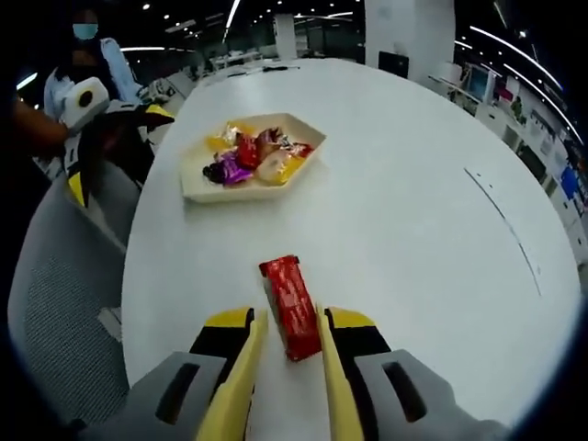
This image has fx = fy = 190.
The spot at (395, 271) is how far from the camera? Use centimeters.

~16.3 centimeters

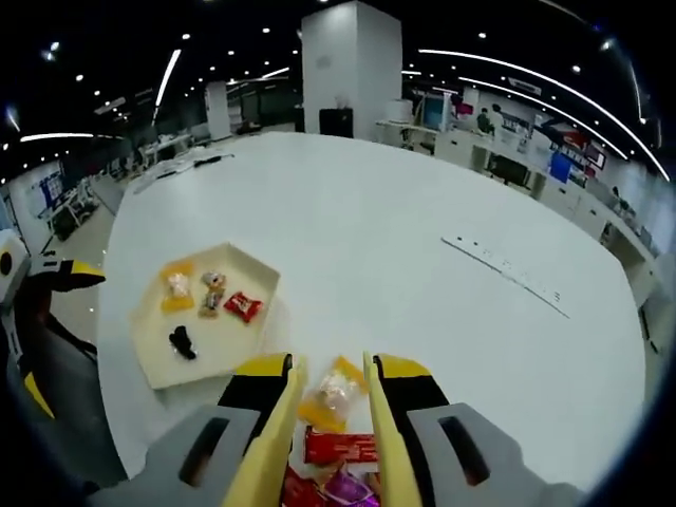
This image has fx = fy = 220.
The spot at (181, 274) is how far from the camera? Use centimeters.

~26.6 centimeters

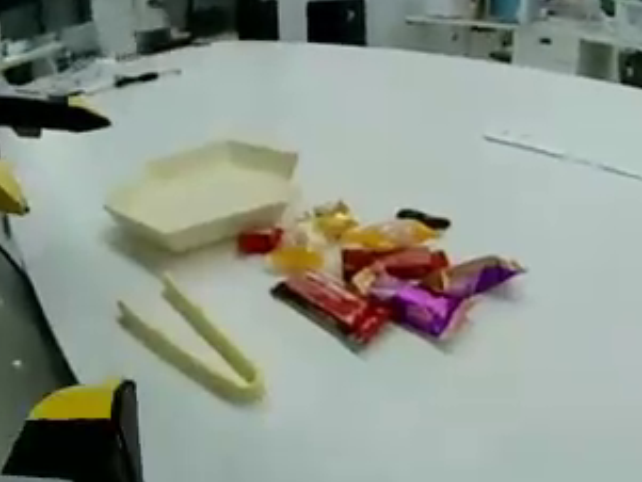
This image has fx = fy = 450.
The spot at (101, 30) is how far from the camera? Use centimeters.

~493.9 centimeters

